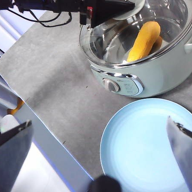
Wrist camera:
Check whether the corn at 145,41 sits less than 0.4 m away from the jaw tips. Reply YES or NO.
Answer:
YES
